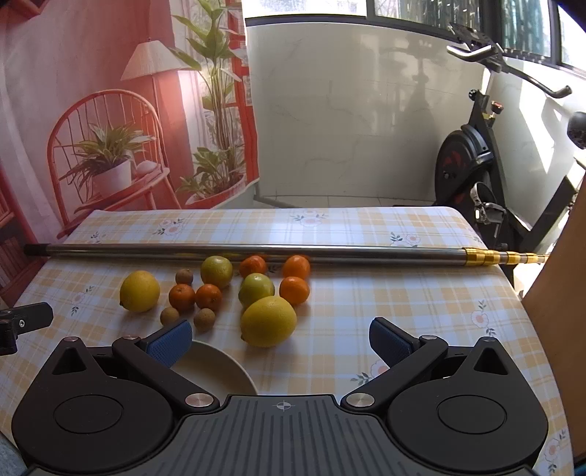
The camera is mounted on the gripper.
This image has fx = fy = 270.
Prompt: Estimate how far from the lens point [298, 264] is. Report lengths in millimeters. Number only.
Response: 372

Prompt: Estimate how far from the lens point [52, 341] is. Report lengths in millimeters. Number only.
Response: 306

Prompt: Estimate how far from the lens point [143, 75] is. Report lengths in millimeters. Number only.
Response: 648

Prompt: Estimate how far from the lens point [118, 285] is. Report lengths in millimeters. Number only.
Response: 399

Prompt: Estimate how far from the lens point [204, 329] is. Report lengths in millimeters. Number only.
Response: 324

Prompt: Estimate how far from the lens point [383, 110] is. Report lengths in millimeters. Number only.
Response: 1188

